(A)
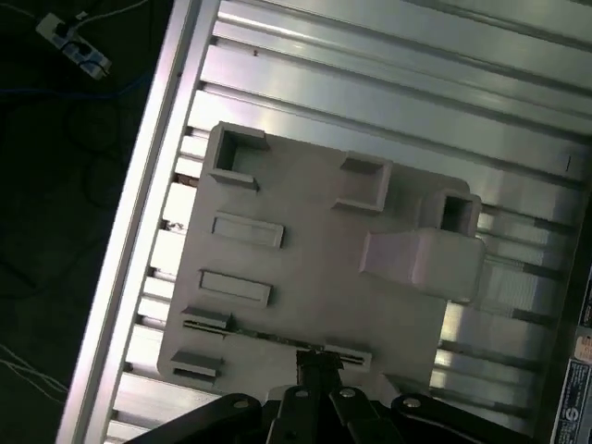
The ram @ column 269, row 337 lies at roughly 11.3 in from the camera.
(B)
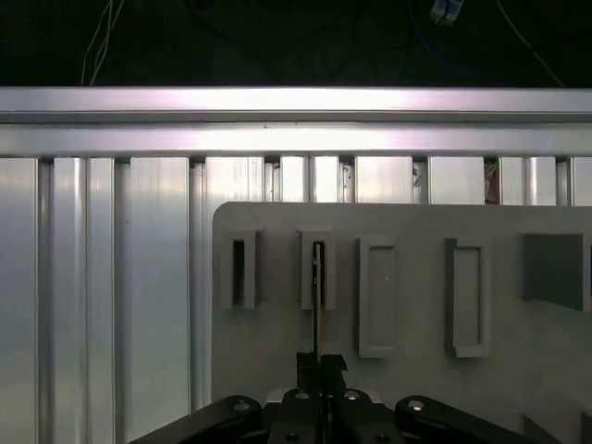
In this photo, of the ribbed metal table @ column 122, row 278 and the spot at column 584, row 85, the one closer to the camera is the ribbed metal table @ column 122, row 278.
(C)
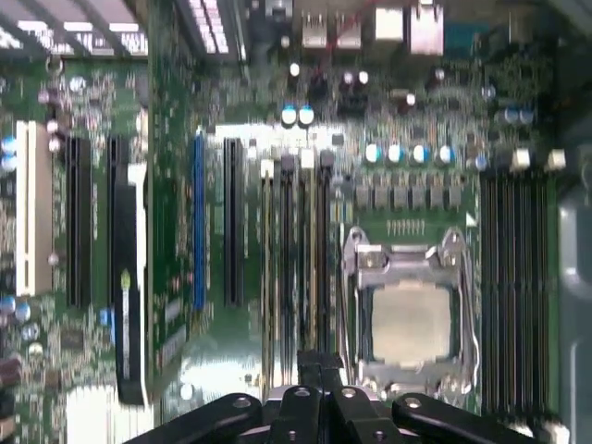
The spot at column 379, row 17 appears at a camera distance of 7.0 in.
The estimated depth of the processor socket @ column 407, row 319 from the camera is 7.8 in.
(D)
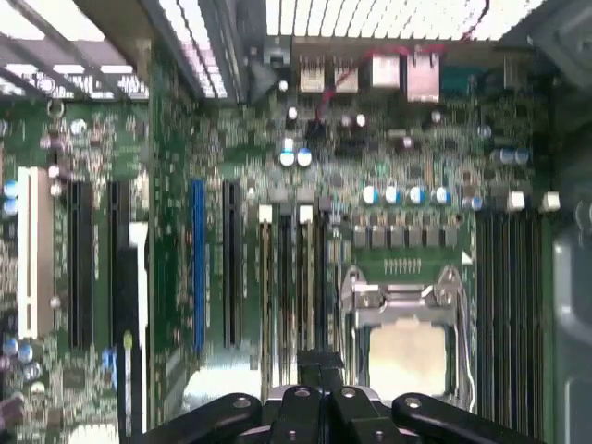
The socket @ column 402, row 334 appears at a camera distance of 7.9 in.
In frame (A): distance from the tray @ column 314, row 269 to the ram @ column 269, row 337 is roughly 2.5 in
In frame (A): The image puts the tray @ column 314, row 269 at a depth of 11.5 in.
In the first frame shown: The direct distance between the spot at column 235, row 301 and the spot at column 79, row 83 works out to 45.2 in.
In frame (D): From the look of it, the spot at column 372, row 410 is 3.9 in from the camera.
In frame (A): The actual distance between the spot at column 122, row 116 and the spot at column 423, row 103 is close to 41.7 in.
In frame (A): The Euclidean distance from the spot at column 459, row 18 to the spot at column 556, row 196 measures 6.8 in.
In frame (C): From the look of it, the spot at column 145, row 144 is 7.8 in from the camera.
